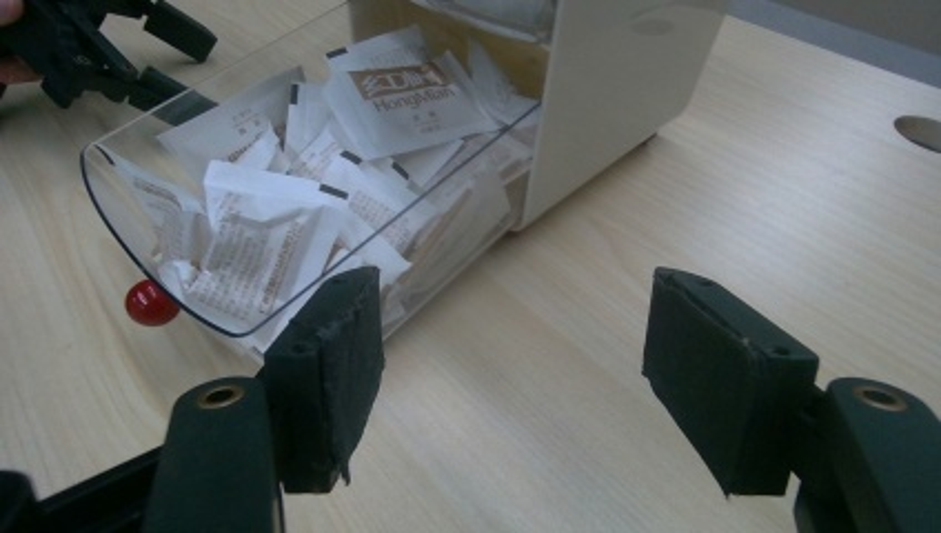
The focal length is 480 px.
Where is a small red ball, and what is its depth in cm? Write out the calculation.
Pixel: (152, 307)
Edge pixels: (130, 288), (165, 323)
Span in pixels = √((165 - 130)² + (323 - 288)²) = 49 px
Actual span ≈ 1.6 cm
Depth = focal length · actual span / span in pixels = 480 · 1.6 / 49 = 15.7 cm
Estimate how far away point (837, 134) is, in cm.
32.5
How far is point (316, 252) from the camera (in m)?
0.166
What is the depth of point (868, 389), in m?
0.063
